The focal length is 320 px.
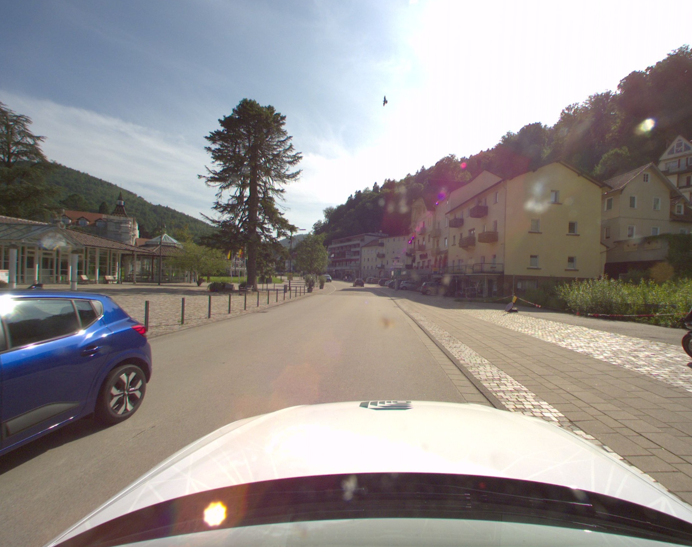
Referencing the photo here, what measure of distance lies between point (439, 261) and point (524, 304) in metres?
30.0

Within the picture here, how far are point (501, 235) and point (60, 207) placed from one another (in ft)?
183

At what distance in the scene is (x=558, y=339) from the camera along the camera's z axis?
7.80 meters

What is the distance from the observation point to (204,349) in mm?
7580

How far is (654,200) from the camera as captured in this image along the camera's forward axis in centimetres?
3437

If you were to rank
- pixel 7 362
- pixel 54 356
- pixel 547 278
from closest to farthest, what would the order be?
pixel 7 362
pixel 54 356
pixel 547 278

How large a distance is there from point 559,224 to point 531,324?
87.7 feet

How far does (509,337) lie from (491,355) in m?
2.53

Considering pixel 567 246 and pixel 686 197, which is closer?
pixel 567 246

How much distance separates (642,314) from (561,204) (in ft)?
73.8

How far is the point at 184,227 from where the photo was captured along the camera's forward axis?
55.7 meters

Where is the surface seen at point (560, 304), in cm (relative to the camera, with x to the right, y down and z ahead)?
(1295, 186, 1764)

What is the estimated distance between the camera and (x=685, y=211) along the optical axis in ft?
116

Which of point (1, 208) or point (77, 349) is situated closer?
point (77, 349)

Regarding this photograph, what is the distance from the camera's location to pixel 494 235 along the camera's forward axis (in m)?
32.4

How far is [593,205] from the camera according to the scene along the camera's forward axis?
3126cm

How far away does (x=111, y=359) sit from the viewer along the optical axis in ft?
11.9

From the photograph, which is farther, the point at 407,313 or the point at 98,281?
the point at 98,281

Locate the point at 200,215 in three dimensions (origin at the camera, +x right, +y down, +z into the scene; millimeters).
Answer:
(-11650, -4650, 27465)

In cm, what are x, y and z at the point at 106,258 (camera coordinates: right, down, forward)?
(-2246, -140, 3288)

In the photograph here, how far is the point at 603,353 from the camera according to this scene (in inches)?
238

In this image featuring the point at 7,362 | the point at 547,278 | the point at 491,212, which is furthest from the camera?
the point at 491,212

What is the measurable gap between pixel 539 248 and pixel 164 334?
115 ft
